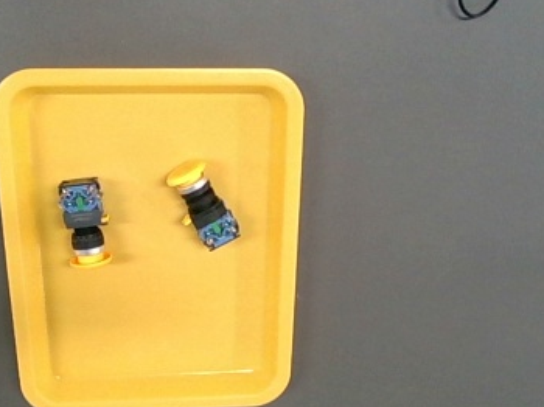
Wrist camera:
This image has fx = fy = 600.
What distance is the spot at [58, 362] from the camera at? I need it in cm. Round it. About 58 centimeters from the camera.
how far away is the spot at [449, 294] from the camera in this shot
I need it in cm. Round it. The depth is 64 centimeters.
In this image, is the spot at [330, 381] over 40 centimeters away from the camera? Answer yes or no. Yes.
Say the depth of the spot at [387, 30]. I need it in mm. Roughly 553 millimeters.
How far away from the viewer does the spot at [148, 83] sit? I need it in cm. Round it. 50 centimeters, roughly.
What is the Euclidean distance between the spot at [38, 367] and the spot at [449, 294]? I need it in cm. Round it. I'd say 42 centimeters.
